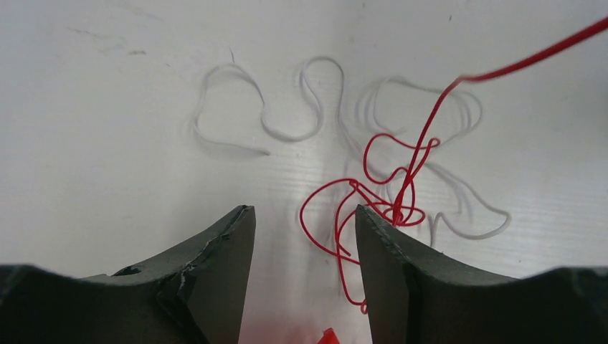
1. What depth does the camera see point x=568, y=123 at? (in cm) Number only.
24.2
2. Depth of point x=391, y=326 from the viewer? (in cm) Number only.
8.8
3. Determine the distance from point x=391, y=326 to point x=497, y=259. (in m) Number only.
0.178
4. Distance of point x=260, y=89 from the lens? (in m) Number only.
0.225
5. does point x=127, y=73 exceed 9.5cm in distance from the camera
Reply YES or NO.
YES
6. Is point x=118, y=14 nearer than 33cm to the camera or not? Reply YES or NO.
YES
